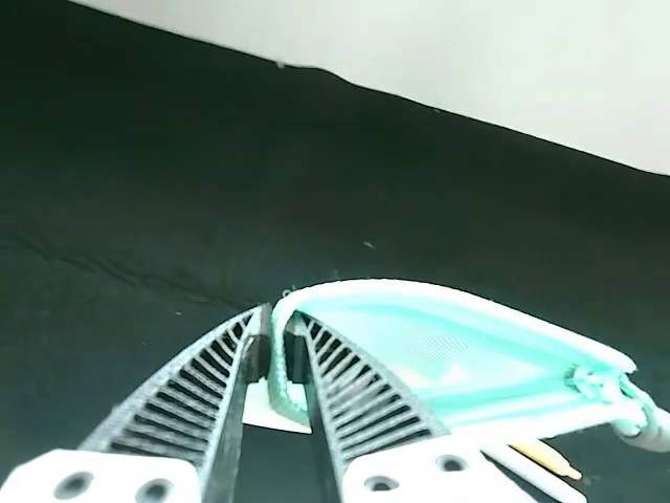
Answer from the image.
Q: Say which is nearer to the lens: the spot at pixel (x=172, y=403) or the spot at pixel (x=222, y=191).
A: the spot at pixel (x=172, y=403)
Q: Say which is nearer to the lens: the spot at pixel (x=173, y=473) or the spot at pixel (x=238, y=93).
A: the spot at pixel (x=173, y=473)
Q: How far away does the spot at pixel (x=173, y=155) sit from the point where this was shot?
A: 527 millimetres
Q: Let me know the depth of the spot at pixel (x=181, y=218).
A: 525 millimetres
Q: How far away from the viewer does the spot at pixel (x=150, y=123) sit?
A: 515 millimetres
